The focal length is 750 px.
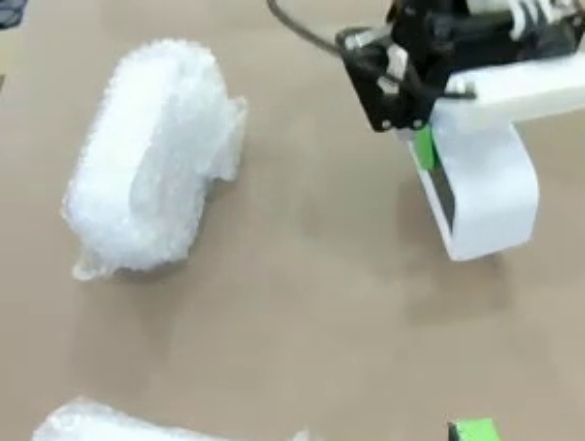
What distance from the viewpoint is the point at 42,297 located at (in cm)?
50.8

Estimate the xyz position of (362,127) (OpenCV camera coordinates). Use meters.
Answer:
(0.053, -0.070, 0.559)

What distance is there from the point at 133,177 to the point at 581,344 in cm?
30.2

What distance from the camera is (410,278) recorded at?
0.489 meters

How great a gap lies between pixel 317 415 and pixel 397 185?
0.574 feet

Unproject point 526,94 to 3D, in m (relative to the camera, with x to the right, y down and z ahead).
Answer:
(0.095, -0.051, 0.292)

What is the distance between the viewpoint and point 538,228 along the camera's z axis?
0.499m

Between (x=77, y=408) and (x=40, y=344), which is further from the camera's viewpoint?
(x=40, y=344)

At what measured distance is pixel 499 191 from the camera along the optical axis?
408mm

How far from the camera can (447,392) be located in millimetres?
445

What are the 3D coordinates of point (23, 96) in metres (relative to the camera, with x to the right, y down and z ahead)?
(-0.231, -0.109, 0.616)

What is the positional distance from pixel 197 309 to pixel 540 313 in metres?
0.225

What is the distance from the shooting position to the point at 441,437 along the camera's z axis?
1.412 ft

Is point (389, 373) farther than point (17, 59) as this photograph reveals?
No

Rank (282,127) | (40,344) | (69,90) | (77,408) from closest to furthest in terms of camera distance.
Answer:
(77,408) → (40,344) → (282,127) → (69,90)

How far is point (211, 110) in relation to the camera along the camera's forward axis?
19.66 inches

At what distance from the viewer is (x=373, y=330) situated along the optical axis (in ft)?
1.548

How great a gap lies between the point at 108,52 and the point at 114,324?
0.855ft

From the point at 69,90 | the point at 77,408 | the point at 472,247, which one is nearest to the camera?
the point at 77,408

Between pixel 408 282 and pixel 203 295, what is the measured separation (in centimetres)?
13.6

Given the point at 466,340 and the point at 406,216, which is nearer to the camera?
the point at 466,340

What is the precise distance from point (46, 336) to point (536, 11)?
0.373m

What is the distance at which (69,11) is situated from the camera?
66.9cm
